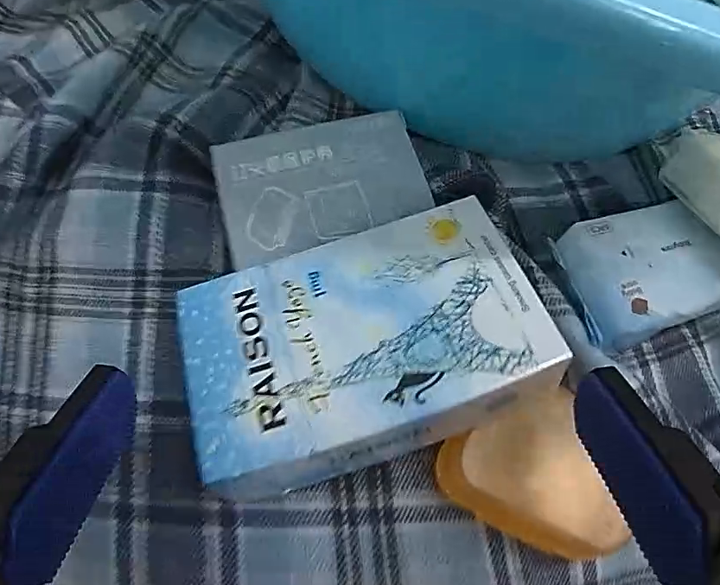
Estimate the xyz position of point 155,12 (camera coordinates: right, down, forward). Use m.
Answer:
(-0.103, -0.136, 0.223)

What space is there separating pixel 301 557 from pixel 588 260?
121 mm

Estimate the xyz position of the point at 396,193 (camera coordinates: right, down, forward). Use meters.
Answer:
(0.011, -0.030, 0.158)

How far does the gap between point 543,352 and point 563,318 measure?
0.038 m

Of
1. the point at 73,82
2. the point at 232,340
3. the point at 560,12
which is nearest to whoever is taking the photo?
the point at 560,12

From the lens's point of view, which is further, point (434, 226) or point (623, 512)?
point (434, 226)

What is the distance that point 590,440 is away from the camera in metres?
0.103

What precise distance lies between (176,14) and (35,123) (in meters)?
0.082

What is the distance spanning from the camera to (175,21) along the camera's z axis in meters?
0.186

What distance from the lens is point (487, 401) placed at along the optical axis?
11.9 cm

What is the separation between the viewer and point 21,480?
0.228 feet

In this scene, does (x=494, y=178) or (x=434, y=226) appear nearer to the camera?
(x=434, y=226)

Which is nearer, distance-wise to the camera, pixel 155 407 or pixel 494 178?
pixel 155 407

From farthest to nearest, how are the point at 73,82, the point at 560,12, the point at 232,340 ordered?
the point at 73,82 → the point at 232,340 → the point at 560,12

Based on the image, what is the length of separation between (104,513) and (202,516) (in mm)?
29

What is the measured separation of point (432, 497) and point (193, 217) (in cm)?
11.1

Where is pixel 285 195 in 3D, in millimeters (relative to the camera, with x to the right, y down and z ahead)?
(-22, -28, 154)

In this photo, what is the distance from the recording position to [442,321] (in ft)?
0.404

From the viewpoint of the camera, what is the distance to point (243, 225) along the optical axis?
15.1 cm

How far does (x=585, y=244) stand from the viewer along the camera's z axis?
158 mm

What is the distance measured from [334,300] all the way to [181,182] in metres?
0.074

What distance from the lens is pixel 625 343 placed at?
0.493 feet

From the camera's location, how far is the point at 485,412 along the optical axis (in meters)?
0.124
